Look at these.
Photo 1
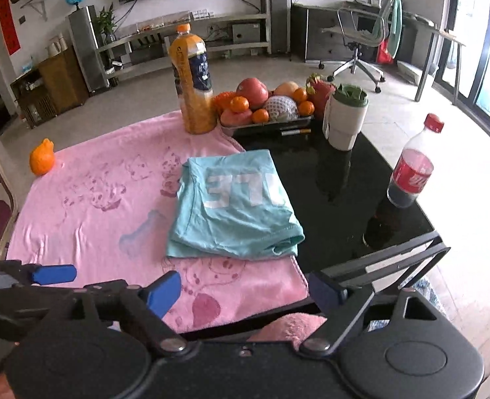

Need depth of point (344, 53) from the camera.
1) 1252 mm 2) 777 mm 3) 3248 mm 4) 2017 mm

4)

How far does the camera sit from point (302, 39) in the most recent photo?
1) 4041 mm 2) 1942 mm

2)

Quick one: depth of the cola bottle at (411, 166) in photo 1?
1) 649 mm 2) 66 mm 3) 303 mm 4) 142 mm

3)

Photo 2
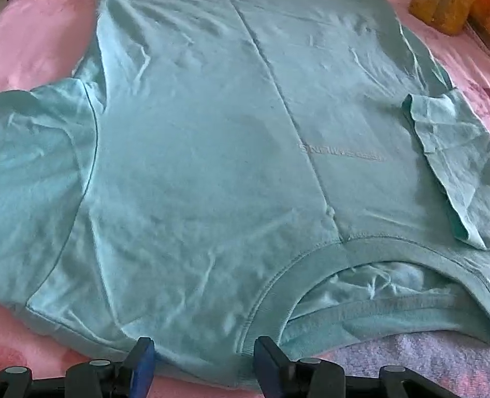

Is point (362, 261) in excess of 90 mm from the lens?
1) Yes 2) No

1)

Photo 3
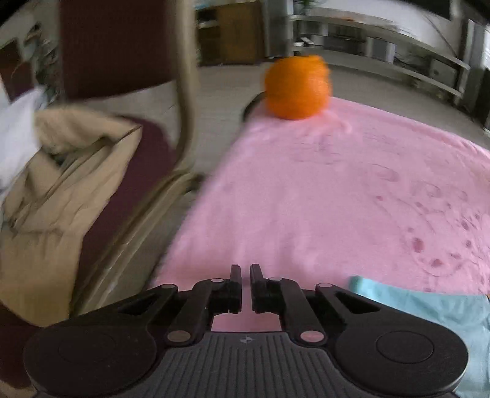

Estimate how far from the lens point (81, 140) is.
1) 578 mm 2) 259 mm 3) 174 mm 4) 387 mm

3)

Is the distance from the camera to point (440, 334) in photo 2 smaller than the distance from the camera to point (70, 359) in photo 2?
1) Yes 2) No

2)

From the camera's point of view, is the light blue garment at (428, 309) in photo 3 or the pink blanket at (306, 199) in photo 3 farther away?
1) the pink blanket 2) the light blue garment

1)

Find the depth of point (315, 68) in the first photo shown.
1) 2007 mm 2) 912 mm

1)

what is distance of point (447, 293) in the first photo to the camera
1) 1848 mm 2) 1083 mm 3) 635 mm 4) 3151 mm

3)

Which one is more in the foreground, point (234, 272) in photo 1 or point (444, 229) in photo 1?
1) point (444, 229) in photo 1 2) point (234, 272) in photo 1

2)

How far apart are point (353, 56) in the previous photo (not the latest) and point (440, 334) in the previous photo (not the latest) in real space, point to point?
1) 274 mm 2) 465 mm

1)

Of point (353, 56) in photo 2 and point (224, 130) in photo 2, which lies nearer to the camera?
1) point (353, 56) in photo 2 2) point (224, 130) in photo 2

2)

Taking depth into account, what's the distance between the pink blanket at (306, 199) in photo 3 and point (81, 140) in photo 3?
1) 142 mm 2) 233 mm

2)

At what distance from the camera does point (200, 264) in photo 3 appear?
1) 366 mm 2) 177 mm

2)

